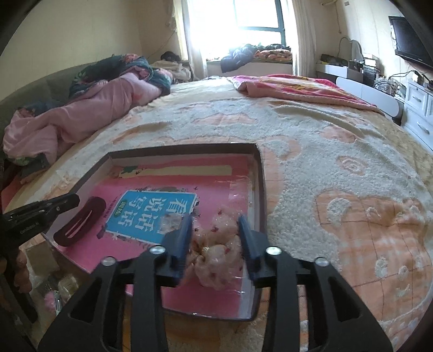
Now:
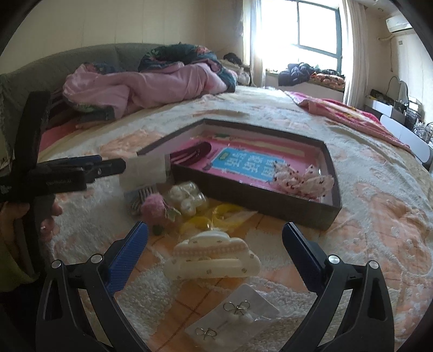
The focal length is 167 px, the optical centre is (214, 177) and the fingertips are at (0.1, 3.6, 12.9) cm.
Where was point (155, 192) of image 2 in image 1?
[50, 288]
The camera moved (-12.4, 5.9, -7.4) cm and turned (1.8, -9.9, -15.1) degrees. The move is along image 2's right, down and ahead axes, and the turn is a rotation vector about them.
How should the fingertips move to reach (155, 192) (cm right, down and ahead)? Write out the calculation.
Match in image 1: (50, 288)
Lens distortion: too large to triangulate
Depth by eye ~ 18.3 cm
Right of the camera ~ -6.8 cm
Down from the camera ~ 1.6 cm
From the fingertips = (right, down, depth) - fingertips = (-6.8, 1.6, 18.3) - (0.1, 3.6, 12.9) = (-6.9, -2.0, 5.4) cm
Would closing now pinch that exact spot? no
